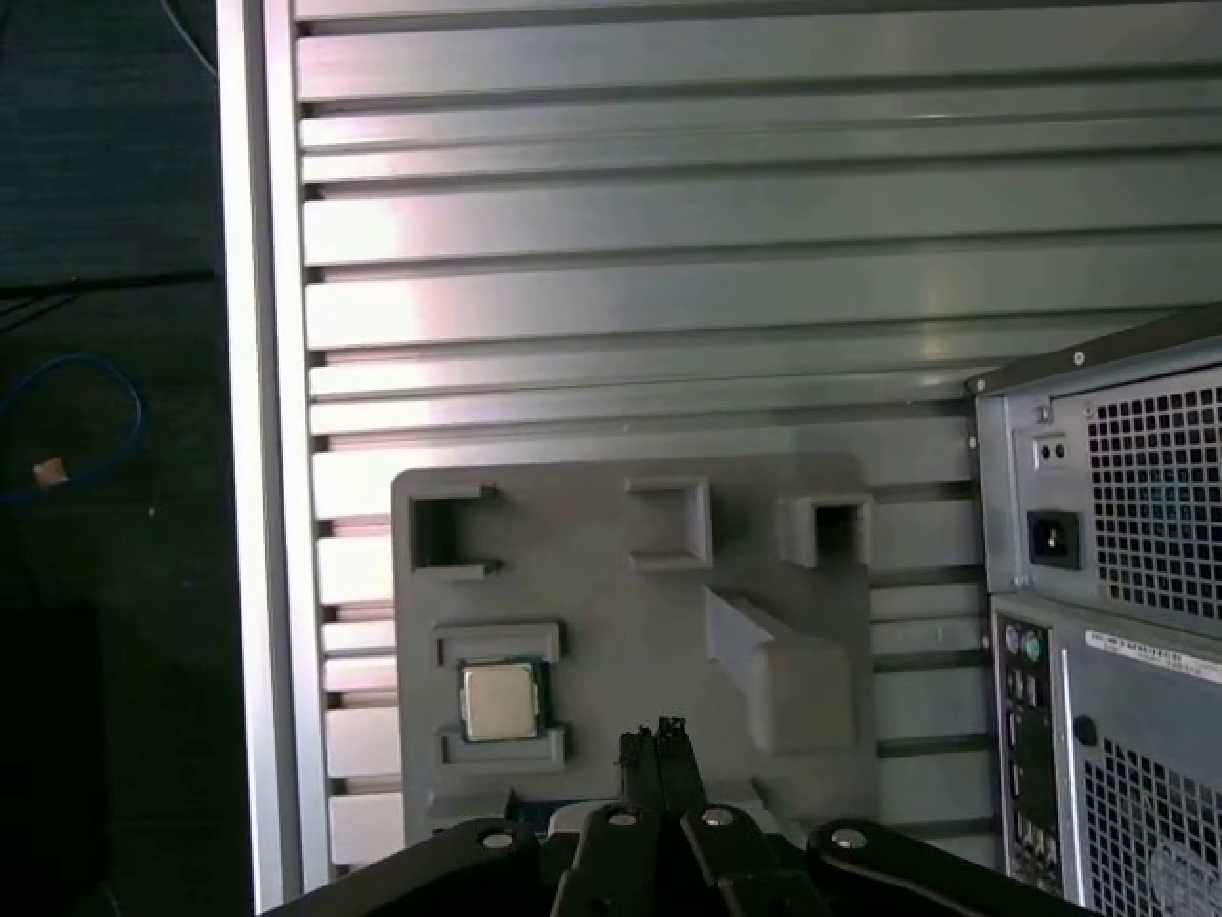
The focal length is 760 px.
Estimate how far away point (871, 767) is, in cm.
34.7
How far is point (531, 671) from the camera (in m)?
0.330
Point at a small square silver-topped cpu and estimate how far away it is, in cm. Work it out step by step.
Pixel: (499, 688)
Edges: (460, 703), (537, 699)
Size in the image = √((537 - 460)² + (703 - 699)²) = 77 px
Physical size ≈ 3.3 cm
Distance = focal length · physical size / size in the image = 760 · 3.3 / 77 = 32.6 cm
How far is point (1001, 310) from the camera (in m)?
0.361
